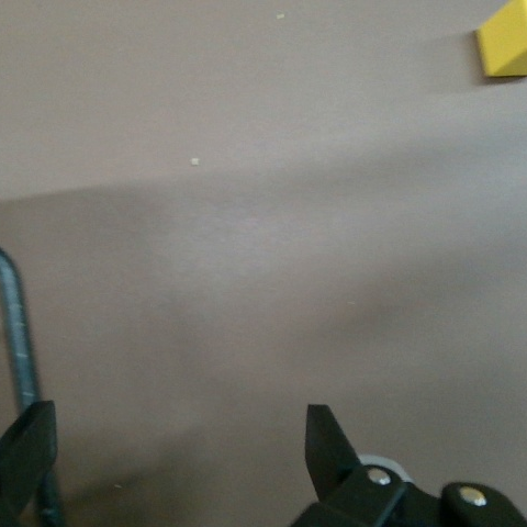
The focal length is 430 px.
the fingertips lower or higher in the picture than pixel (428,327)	lower
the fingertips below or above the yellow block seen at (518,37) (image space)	below
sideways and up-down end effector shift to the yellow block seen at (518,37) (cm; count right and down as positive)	+26.0, -23.2
